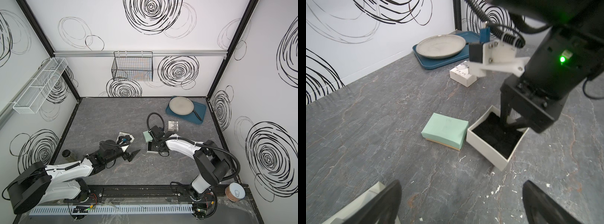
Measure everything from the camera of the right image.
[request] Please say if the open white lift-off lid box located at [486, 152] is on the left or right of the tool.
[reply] right
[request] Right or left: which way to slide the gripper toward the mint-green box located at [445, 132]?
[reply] left
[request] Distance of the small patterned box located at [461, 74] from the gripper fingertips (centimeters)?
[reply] 31.1 centimeters
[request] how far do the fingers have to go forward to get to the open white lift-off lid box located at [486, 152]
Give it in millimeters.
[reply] 86 millimeters
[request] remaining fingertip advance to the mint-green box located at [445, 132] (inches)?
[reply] 5.3 inches
